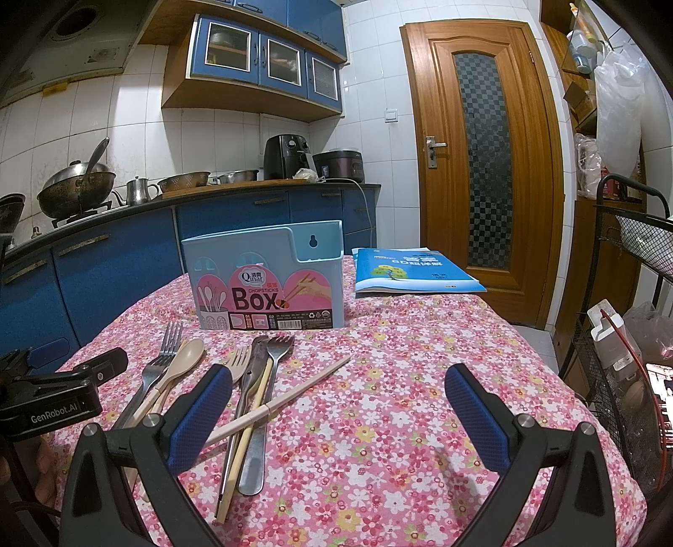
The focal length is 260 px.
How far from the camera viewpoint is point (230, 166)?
120.3 centimetres

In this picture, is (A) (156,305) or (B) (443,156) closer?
(A) (156,305)

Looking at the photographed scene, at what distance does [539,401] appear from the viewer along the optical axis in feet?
0.443

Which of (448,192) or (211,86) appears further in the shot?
(448,192)

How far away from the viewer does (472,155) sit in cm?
109.2

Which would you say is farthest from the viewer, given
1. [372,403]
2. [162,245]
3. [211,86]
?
[211,86]

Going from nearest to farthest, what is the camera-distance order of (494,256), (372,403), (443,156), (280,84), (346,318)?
1. (372,403)
2. (346,318)
3. (280,84)
4. (443,156)
5. (494,256)

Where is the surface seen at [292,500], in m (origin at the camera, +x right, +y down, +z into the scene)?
(-0.023, 0.109, 0.101)

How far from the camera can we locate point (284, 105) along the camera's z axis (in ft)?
3.890

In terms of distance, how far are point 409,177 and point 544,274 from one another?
97.8 cm

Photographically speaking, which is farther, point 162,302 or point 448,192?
point 448,192

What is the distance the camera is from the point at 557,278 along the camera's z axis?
41.62 inches

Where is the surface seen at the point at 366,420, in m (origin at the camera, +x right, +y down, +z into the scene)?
(0.020, 0.085, 0.157)

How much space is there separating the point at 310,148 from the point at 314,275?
5.752 ft

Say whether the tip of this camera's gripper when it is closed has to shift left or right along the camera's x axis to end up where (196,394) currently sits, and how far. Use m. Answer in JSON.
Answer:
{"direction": "left", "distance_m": 0.053}

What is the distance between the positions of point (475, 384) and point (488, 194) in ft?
4.610

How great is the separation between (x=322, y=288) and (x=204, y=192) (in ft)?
1.953

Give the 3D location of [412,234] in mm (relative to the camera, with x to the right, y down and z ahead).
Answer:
(464, -360, 1524)

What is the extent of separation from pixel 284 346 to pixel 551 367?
1341mm

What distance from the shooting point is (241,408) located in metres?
0.162

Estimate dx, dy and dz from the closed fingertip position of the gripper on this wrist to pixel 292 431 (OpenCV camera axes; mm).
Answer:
(-30, 54, 20)

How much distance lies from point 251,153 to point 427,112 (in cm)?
102.2

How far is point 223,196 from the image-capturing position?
0.716 meters

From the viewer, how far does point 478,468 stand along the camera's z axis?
0.106 m

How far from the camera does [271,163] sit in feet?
3.894

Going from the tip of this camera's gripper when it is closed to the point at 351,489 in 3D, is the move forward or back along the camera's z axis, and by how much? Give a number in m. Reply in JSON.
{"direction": "back", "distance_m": 0.022}

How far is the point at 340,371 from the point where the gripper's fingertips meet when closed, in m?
0.082
